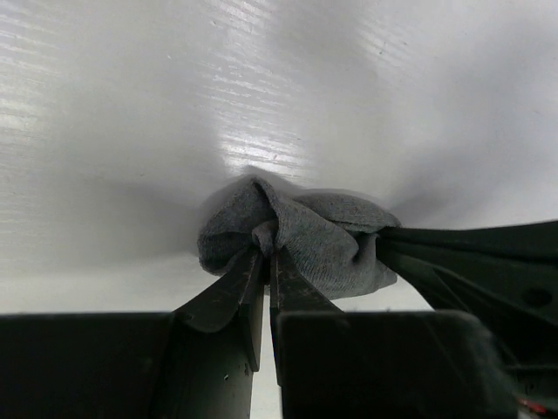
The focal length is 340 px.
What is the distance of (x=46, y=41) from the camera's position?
0.302 feet

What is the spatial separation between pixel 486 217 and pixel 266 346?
16.4 cm

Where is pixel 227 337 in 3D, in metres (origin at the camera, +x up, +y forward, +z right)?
(-0.024, 0.067, -0.011)

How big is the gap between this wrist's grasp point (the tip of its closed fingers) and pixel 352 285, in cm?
4.5

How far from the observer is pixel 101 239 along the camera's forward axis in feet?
0.42

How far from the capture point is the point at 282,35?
11.5 centimetres

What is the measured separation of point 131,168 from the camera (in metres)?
0.12

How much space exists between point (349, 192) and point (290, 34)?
0.08 metres

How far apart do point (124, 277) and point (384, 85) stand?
5.26 inches

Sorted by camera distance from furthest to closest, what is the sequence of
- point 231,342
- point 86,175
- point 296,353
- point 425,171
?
point 425,171
point 86,175
point 231,342
point 296,353

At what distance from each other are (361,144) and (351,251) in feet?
0.16

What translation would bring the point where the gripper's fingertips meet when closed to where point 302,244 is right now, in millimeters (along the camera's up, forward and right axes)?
(4, -7, 14)

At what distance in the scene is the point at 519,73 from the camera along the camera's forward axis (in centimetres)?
16.7

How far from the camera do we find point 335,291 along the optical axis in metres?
0.16

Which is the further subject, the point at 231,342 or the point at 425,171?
the point at 425,171

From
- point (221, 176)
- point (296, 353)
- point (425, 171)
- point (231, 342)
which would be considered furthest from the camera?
point (425, 171)

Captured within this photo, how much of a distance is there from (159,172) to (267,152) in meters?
0.04

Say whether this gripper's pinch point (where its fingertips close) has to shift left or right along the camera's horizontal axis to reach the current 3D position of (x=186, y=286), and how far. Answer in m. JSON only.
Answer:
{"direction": "left", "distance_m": 0.038}

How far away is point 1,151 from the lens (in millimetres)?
101

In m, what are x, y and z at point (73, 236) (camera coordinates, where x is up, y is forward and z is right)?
(-0.008, 0.123, -0.076)

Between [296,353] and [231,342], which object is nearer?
[296,353]

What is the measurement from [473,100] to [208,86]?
12.9cm

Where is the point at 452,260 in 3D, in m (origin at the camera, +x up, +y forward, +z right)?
(-0.019, 0.140, 0.071)

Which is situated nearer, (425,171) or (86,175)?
(86,175)

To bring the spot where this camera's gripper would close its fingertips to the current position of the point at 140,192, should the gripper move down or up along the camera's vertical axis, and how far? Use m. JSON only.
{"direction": "up", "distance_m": 0.024}

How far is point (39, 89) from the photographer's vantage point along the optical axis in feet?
0.32

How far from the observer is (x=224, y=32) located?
0.11 meters
